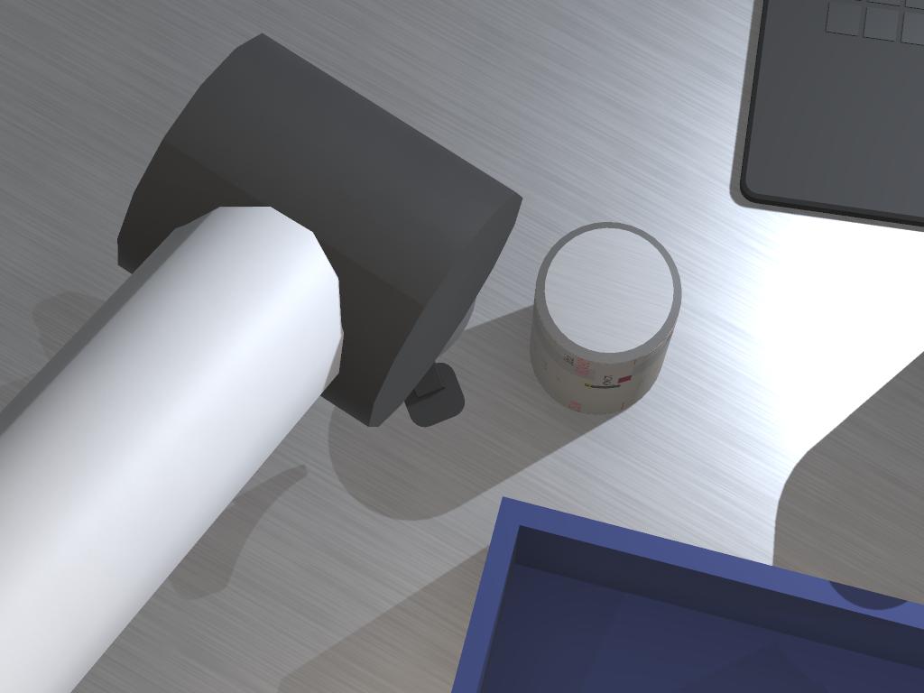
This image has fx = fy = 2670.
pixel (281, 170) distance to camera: 0.9 m
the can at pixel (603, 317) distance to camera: 1.2 m
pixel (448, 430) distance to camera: 1.3 m
